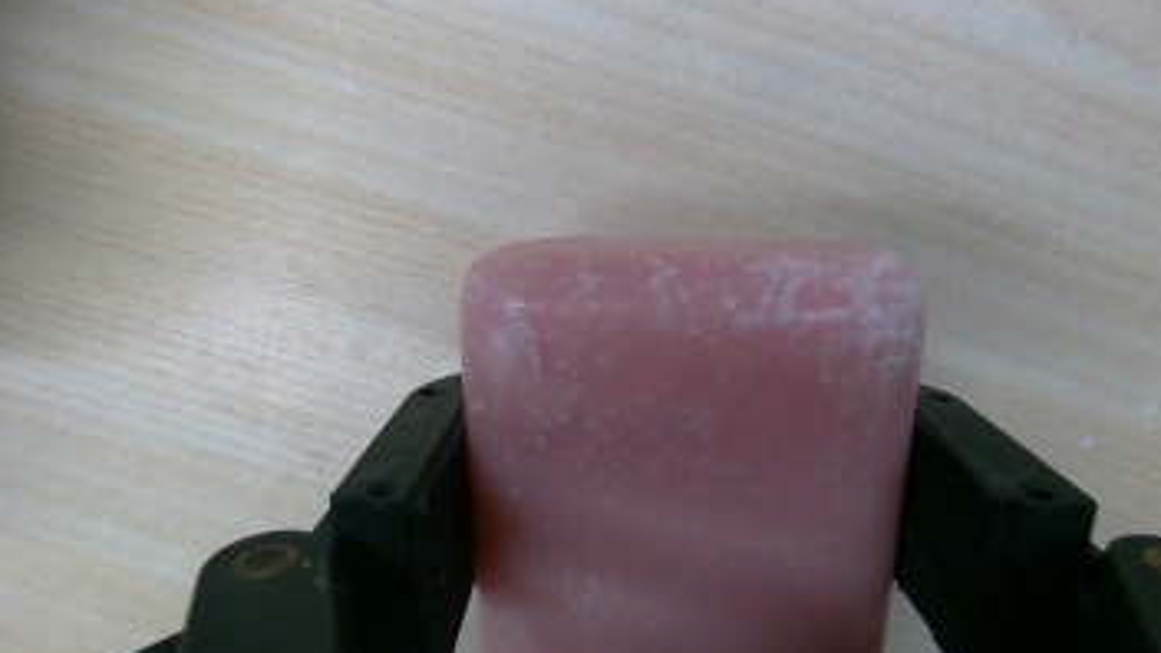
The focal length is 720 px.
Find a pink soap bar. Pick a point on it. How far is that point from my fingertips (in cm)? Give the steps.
Where the fingertips would meet: pixel (672, 423), depth ≈ 11.2 cm
Pink soap bar: pixel (690, 371), depth ≈ 6.8 cm
Forward = object depth - fingertip depth = 6.8 - 11.2 = -4.4 cm
Right of the fingertips ≈ -0.2 cm
Down from the fingertips ≈ -0.8 cm
Distance = sqrt(forward^2 + right^2 + down^2) = sqrt((-4.4)^2 + (-0.2)^2 + (-0.8)^2) = 4.5 cm
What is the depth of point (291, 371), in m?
0.124
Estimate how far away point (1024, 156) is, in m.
0.105
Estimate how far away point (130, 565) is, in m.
0.137
